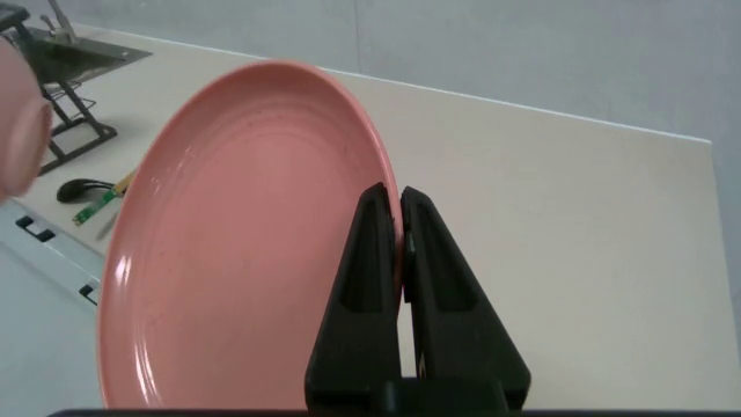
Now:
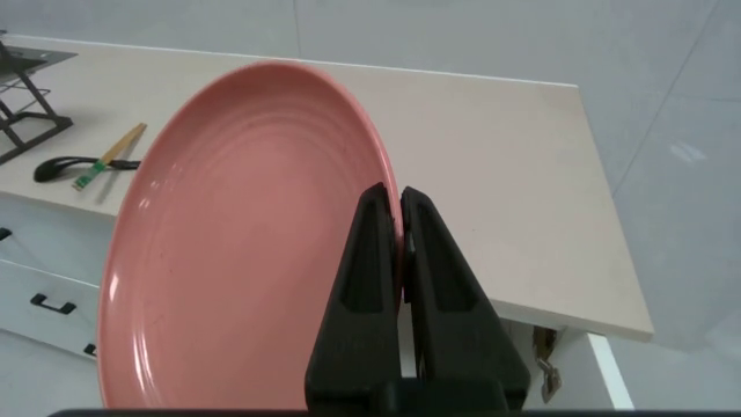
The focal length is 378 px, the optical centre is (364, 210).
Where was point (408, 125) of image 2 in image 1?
[454, 179]
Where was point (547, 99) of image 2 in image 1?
[657, 156]
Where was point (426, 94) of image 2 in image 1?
[490, 133]
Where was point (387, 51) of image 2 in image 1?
[454, 71]
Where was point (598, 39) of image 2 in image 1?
out of view
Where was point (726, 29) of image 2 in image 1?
out of view
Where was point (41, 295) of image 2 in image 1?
[88, 287]
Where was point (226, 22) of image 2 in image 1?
[286, 27]
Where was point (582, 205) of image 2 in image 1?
[676, 359]
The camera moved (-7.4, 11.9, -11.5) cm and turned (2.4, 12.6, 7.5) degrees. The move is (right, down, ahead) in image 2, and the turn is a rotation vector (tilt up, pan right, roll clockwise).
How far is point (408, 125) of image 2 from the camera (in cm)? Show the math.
Match in image 1: (454, 179)
Lens distortion: small
With the camera's turn undone = (454, 179) rotated by (-2.4, -12.6, -7.5) degrees = (366, 190)
Shift in y = 190 − 125 = 65 px
Pixels from centre = 190 − 210 = -20 px
Depth = (focal length × move down − pixels from centre × move ahead) ÷ shift = (378 × 11.9 − (-20) × (-11.5)) ÷ 65 = (4498.2 − 230) ÷ 65 = 4268.2 ÷ 65 = 65.7 cm
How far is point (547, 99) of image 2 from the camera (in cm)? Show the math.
Match in image 1: (657, 156)
Lens distortion: small
With the camera's turn undone = (657, 156) rotated by (-2.4, -12.6, -7.5) degrees = (534, 150)
Shift in y = 150 − 99 = 51 px
Pixels from centre = 150 − 210 = -60 px
Depth = (focal length × move down − pixels from centre × move ahead) ÷ shift = (378 × 11.9 − (-60) × (-11.5)) ÷ 51 = (4498.2 − 690) ÷ 51 = 3808.2 ÷ 51 = 74.7 cm
